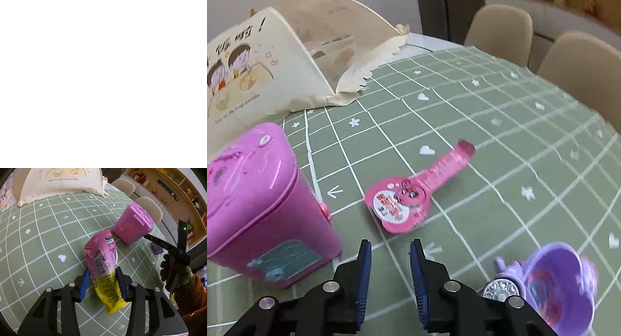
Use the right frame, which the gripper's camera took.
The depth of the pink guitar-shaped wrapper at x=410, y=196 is 15.6 centimetres.
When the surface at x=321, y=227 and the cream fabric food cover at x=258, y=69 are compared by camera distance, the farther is the cream fabric food cover at x=258, y=69.
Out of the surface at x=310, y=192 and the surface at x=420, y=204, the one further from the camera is the surface at x=420, y=204.
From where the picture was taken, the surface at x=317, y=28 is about 44.7 centimetres away.
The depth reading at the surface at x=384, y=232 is 15.6 centimetres.
